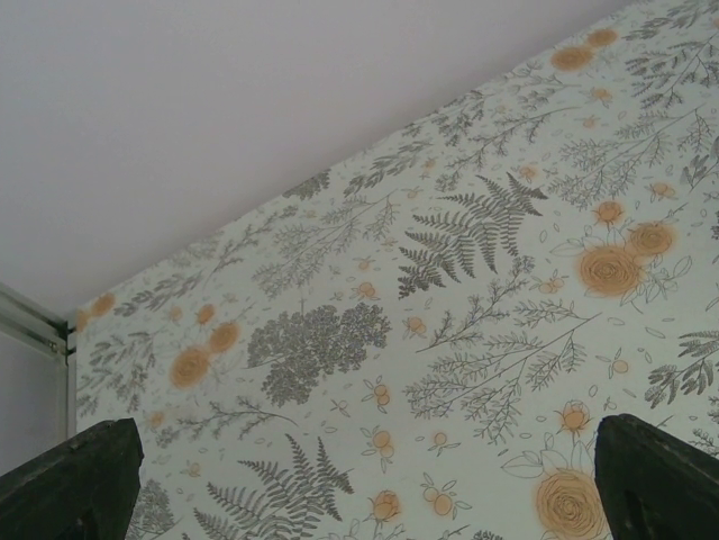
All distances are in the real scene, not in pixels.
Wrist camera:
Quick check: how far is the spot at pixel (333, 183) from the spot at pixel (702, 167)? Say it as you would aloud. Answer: thirty-three centimetres
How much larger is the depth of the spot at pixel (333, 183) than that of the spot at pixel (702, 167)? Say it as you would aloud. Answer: thirteen centimetres
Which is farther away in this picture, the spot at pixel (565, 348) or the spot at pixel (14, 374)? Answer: the spot at pixel (14, 374)
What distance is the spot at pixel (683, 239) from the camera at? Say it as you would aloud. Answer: thirty-six centimetres
